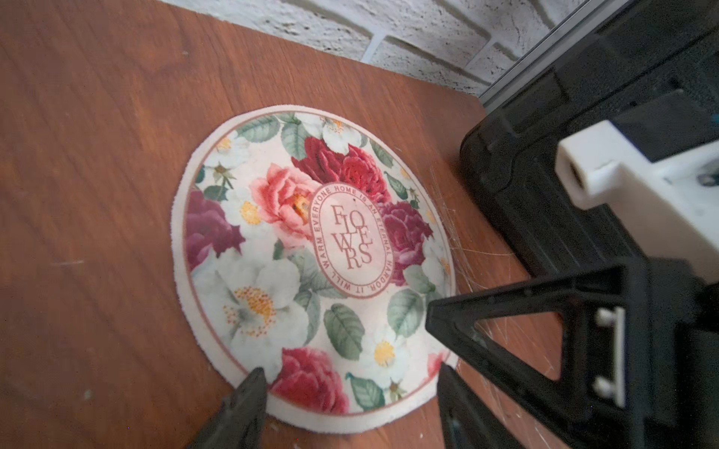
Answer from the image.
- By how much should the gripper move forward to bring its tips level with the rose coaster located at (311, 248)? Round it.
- Depth-wise, along the approach, the rose coaster located at (311, 248) lies in front of the fingers by 6 cm.
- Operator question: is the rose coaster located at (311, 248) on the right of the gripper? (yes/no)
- No.
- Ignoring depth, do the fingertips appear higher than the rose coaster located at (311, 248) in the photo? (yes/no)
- No.
